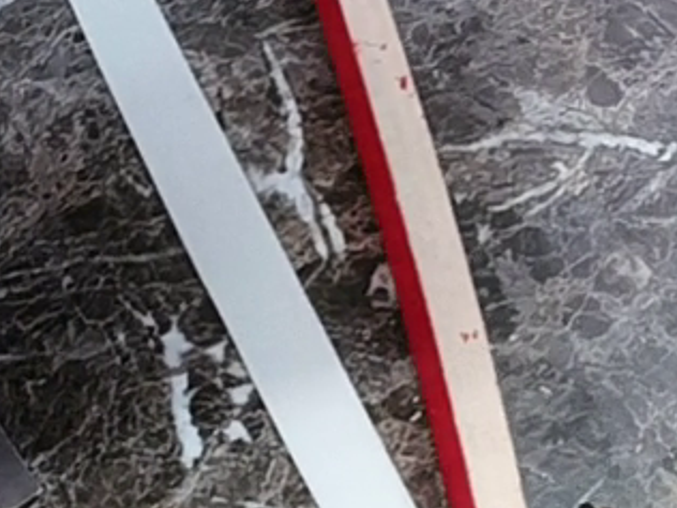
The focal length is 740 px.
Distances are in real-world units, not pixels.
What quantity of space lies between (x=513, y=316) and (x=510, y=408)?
0.029m

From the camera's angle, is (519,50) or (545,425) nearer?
(545,425)

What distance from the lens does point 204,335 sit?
20.3 centimetres

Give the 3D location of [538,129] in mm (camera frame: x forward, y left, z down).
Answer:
(244, -69, -41)

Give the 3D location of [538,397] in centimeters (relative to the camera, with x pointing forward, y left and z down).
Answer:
(22.6, -6.4, 4.6)

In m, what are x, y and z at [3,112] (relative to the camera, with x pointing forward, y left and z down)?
(0.198, 0.099, -0.041)

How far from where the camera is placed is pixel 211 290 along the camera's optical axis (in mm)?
205

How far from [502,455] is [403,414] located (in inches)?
1.25

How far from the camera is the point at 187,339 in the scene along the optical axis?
7.93 inches

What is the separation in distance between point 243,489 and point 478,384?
71 millimetres

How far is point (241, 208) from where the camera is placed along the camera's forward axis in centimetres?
21.1

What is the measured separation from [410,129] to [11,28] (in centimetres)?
12.6

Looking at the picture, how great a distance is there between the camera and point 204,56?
0.714 ft

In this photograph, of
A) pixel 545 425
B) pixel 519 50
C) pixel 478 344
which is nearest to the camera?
pixel 478 344

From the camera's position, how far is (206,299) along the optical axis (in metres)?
0.205

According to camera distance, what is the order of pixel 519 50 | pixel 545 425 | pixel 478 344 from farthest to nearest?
1. pixel 519 50
2. pixel 545 425
3. pixel 478 344

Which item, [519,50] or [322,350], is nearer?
[322,350]

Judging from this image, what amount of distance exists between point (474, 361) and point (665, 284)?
0.301 feet

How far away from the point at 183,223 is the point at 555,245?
4.74 inches

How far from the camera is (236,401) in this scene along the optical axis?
0.202 meters

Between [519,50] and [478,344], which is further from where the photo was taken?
[519,50]

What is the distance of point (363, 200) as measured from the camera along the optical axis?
22.2 cm

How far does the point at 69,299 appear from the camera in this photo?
195 mm
